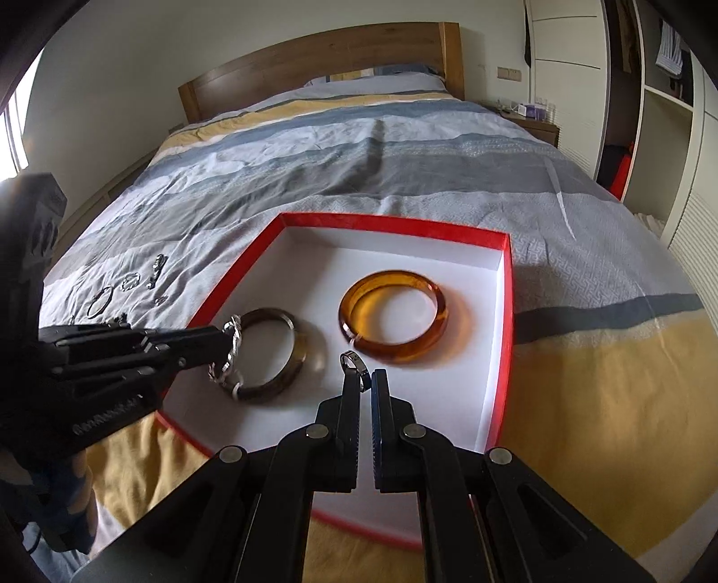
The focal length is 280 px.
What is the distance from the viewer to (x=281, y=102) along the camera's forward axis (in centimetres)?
107.9

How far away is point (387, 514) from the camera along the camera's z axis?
0.116 m

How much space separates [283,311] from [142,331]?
0.355ft

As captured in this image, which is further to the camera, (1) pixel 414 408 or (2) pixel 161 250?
(2) pixel 161 250

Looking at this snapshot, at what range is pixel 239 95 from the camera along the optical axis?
1.262m

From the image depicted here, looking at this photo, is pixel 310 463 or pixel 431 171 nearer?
pixel 310 463

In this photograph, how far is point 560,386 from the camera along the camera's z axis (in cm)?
13.5

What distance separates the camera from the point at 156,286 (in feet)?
0.920

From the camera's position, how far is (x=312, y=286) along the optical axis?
22.8 cm

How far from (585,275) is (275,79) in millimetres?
1850

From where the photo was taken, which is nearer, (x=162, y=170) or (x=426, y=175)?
(x=426, y=175)

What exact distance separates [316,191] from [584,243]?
1.072 feet

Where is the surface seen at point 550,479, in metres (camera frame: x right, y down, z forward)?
(0.101, 0.095, 0.103)

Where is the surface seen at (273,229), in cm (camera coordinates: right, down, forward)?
(-8.5, -7.1, 24.0)

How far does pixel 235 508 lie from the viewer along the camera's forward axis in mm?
48

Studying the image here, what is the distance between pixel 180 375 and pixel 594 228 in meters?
0.416

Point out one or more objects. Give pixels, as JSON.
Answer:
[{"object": "amber bangle", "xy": [395, 321]}, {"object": "red box", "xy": [505, 314]}, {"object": "dark bangle", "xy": [287, 354]}, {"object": "small silver ring", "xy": [352, 361]}]

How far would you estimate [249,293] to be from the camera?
8.80 inches
